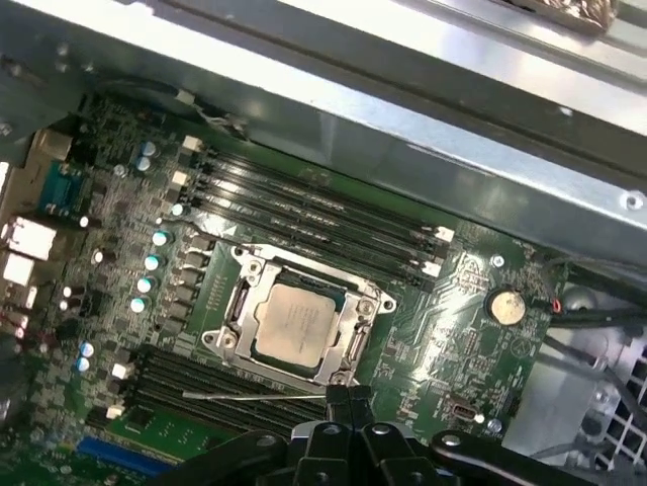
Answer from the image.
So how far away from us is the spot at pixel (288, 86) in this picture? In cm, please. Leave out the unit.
8.7
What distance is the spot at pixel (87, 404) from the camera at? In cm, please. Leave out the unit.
24.3
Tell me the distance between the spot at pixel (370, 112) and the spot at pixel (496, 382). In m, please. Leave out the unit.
0.213
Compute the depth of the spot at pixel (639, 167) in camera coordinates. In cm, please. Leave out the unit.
8.6
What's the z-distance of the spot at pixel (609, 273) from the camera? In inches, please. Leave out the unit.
9.6
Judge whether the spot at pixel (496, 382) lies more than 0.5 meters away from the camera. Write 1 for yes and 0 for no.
0
